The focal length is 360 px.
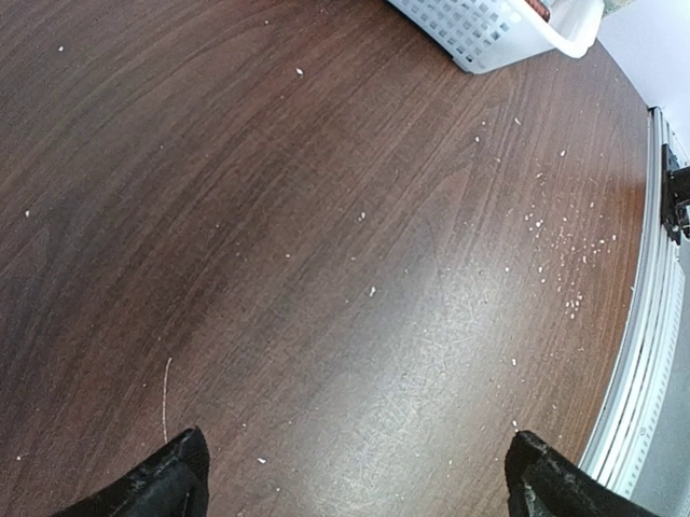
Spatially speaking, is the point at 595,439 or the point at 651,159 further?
the point at 651,159

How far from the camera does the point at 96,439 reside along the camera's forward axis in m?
0.151

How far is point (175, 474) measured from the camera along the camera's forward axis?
0.240 feet

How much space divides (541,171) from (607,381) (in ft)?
0.751

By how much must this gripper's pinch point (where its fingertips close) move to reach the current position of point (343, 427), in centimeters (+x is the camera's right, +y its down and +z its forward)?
(-0.7, 4.1, 11.0)

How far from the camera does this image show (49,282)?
0.153 m

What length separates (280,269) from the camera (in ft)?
0.669

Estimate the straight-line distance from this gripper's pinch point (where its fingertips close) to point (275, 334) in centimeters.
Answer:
11.5

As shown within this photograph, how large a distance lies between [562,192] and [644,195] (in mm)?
227

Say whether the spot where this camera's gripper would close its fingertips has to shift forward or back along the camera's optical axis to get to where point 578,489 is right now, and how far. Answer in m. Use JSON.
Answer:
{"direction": "back", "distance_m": 0.035}

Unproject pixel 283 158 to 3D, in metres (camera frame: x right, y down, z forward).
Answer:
(-0.044, -0.068, 0.213)

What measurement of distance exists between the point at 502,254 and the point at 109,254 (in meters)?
0.269

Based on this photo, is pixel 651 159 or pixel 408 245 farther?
pixel 651 159

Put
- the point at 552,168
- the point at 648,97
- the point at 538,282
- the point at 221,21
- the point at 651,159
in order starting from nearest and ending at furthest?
1. the point at 221,21
2. the point at 538,282
3. the point at 552,168
4. the point at 651,159
5. the point at 648,97

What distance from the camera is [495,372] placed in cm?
24.9

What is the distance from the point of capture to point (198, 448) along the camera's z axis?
0.290ft

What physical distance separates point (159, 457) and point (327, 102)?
22.7cm

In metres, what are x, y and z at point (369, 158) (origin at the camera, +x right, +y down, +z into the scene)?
(0.010, -0.074, 0.235)

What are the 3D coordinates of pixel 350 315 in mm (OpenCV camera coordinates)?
(-2, 27, 215)

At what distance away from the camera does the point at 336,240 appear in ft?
0.717

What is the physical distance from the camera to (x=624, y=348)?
0.325 meters

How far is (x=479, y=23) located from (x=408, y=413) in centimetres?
28.5

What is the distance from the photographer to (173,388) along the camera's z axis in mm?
172

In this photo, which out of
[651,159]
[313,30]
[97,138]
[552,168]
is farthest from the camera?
[651,159]

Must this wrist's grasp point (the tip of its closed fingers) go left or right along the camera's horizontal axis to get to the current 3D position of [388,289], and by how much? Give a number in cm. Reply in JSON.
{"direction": "right", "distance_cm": 2.1}

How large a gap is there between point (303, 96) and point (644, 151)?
0.532 metres
